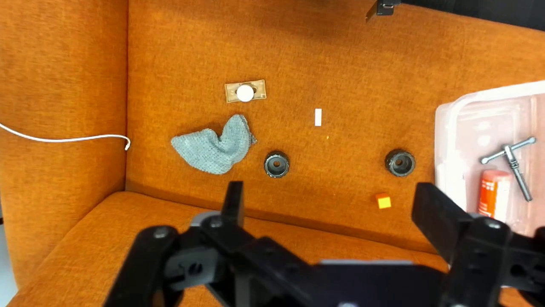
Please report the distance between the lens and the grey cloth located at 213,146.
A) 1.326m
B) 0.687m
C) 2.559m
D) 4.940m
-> B
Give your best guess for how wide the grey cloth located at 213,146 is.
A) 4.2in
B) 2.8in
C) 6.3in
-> A
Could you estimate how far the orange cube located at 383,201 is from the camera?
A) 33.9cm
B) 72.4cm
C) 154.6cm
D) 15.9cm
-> B
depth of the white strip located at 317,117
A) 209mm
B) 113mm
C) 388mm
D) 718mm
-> D
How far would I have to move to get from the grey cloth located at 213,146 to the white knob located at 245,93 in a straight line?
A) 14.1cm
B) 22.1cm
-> A
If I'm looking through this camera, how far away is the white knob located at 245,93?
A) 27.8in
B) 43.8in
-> A
